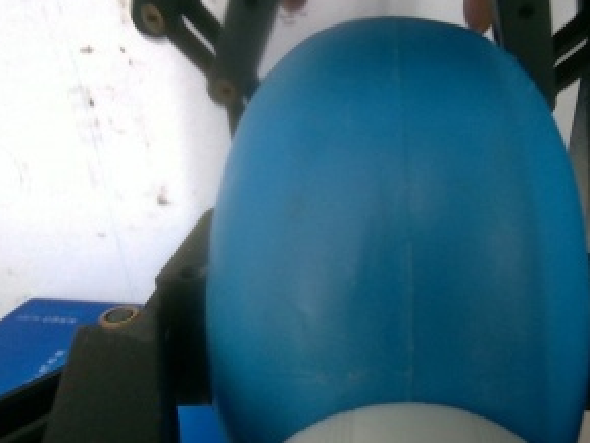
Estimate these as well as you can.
Depth check: which is nearer the camera, point <219, 68> or point <392, 260>?
point <392, 260>

How far is point <495, 413> from where the picture was taken?
approx. 6.0 cm

Depth to point <525, 343>, please.
approx. 5.9 cm

Tell me how far into the scene point <180, 299> sits, measured from the camera.
approx. 8.3 cm

